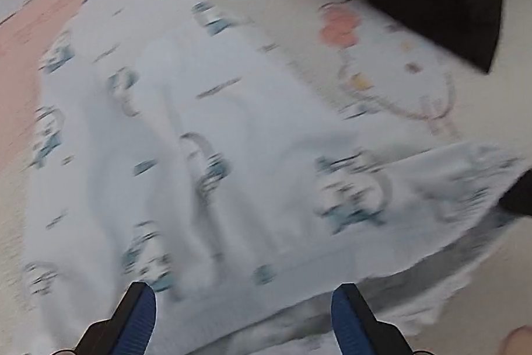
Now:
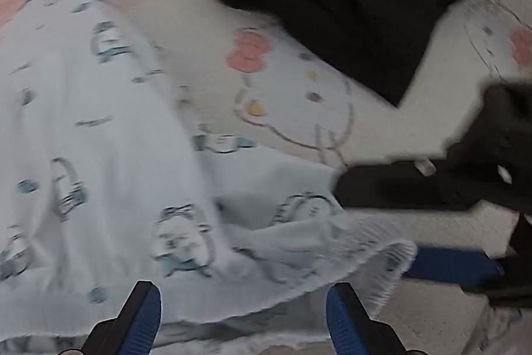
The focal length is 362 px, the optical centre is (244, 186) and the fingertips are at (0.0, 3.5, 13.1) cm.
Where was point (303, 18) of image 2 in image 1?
out of view
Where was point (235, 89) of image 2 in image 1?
[335, 64]
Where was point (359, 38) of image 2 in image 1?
[445, 6]
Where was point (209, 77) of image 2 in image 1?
[307, 53]
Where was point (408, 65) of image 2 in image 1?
[492, 30]
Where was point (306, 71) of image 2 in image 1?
[398, 43]
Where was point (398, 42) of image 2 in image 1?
[482, 9]
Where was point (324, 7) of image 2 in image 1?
out of view
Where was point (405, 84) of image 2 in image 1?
[492, 50]
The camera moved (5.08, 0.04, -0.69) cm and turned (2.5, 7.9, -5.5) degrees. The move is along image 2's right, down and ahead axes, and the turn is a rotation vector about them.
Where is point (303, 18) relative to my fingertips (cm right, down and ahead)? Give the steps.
In image 1: out of view, so can't triangulate
Depth by eye ~ 29.7 cm
Right of the camera ~ 5.3 cm
Down from the camera ~ -15.1 cm
Offset = (right, down, depth) - fingertips = (5.3, -15.1, 29.7) - (0.0, 3.5, 13.1) = (5.3, -18.6, 16.6) cm
Between the fingers? no
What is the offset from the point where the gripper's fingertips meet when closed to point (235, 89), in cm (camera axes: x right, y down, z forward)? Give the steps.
In image 1: (335, 64)
Lens distortion: too large to triangulate
Depth by eye ~ 28.8 cm
Right of the camera ~ -0.7 cm
Down from the camera ~ -8.0 cm
Offset = (right, down, depth) - fingertips = (-0.7, -8.0, 28.8) - (0.0, 3.5, 13.1) = (-0.7, -11.5, 15.7) cm
Between the fingers? no
